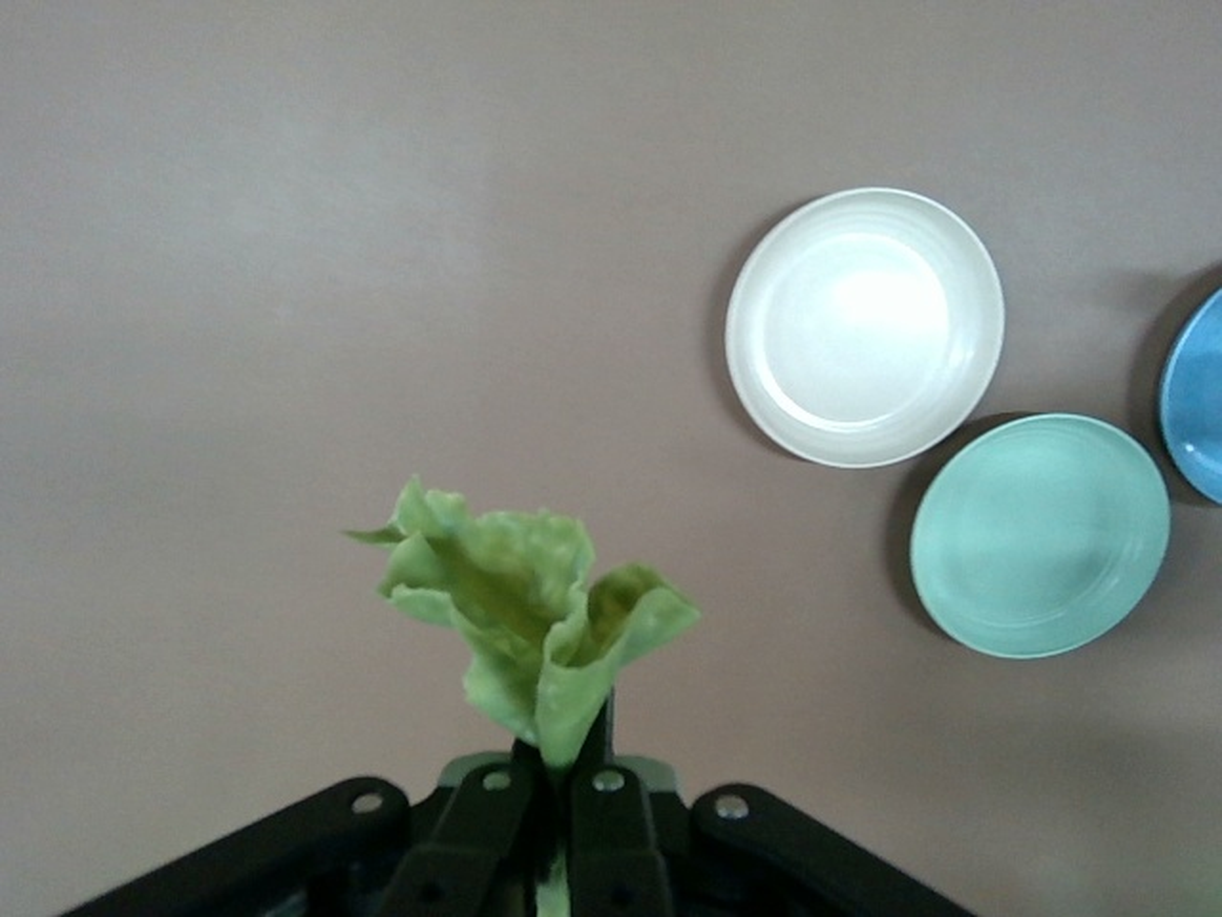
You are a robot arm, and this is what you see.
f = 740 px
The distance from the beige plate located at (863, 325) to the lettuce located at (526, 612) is 46.7 cm.
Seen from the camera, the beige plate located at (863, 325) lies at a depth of 54.2 cm.
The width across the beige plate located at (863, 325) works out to 19.9 cm.
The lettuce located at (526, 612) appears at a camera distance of 14.0 cm.
